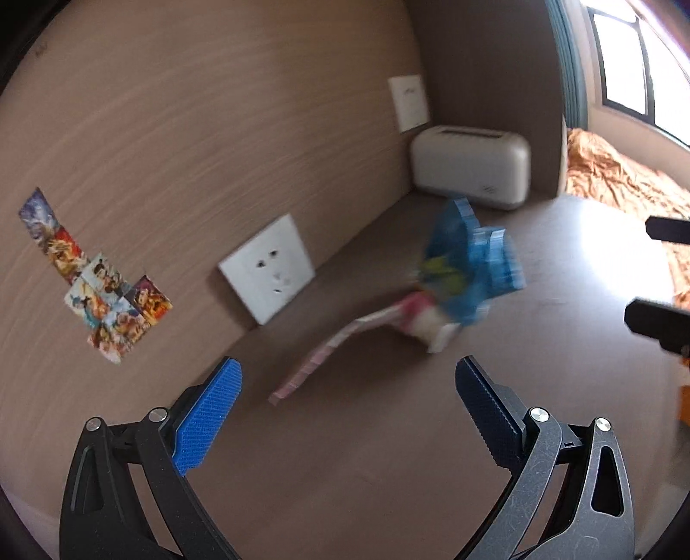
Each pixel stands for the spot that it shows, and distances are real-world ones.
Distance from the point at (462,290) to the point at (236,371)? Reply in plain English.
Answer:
It's about 154 mm.
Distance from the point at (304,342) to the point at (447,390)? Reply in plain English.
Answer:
It's about 135 mm.
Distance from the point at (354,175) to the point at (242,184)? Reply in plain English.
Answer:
It's about 145 mm.
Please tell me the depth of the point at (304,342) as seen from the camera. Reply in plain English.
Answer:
244 mm.
